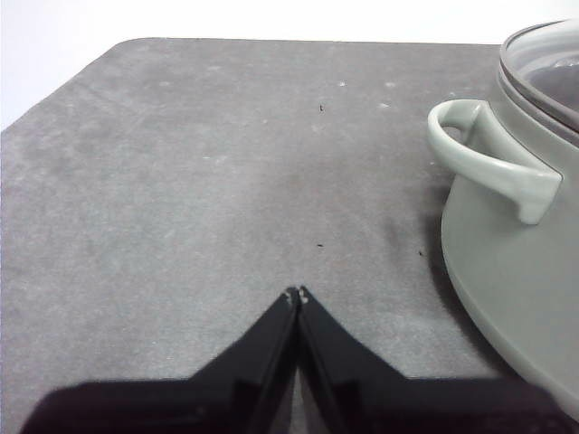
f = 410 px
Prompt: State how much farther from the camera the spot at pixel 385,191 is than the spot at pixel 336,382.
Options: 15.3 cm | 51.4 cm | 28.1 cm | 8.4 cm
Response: 28.1 cm

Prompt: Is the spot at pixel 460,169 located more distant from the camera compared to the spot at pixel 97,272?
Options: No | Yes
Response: No

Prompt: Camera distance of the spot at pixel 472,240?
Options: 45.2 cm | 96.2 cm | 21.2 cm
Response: 21.2 cm

